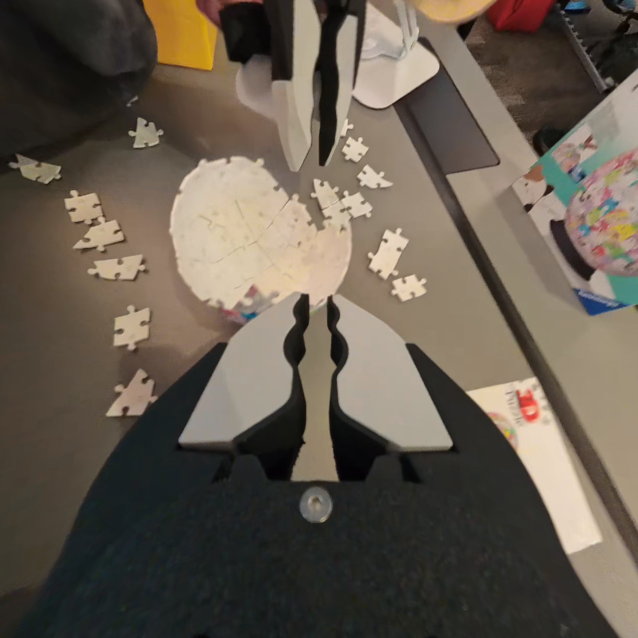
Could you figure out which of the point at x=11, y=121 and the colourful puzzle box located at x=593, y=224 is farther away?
The colourful puzzle box located at x=593, y=224 is further.
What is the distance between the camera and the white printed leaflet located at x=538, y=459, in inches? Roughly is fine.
About 10 inches from the camera.
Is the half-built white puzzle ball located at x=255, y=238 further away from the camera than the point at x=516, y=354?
Nope.
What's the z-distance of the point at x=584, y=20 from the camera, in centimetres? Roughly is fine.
I'd say 188 centimetres.
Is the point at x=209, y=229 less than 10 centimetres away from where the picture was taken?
Nope.
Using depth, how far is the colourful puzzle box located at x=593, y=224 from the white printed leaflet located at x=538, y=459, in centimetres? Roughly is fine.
About 25 centimetres.
